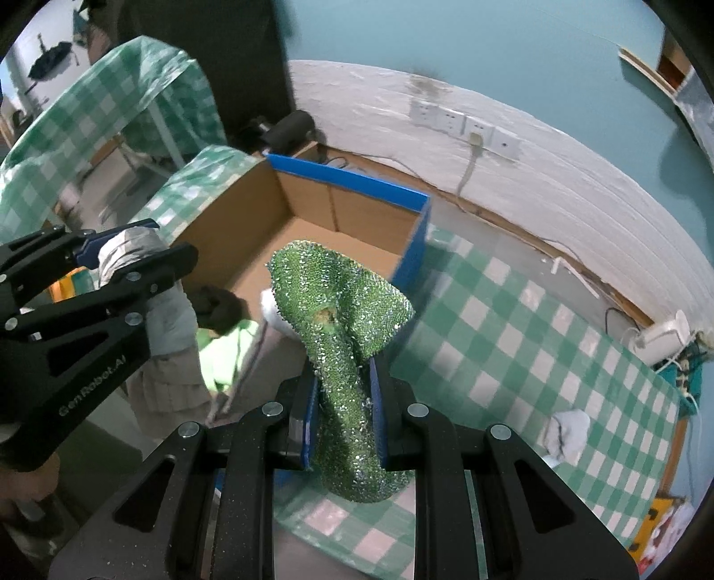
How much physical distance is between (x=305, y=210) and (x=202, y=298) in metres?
0.19

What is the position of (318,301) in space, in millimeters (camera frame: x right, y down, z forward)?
(-11, 5, 114)

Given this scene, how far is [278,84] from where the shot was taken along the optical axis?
2.634 ft

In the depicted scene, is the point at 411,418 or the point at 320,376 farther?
the point at 320,376

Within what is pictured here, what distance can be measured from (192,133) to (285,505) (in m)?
0.75

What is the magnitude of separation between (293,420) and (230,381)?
0.24m

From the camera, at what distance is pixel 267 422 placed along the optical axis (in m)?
0.07

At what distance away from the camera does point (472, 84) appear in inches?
20.68

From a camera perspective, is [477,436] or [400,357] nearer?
[477,436]

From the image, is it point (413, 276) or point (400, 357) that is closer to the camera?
point (400, 357)

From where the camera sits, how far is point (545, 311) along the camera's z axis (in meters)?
0.29

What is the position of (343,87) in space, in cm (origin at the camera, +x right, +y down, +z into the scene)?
(-0.7, -68.9, 76.1)

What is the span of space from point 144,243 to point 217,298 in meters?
0.18

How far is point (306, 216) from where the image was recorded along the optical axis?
39.7cm

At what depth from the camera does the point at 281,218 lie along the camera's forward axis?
1.333 ft

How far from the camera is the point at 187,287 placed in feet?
0.99

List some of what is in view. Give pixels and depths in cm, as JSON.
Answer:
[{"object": "glittery green cloth", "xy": [343, 312], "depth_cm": 11.9}, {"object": "checked tablecloth", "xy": [512, 338], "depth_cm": 29.2}, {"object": "light green cloth", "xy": [225, 352], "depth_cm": 29.7}]

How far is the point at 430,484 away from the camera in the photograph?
4.8 centimetres
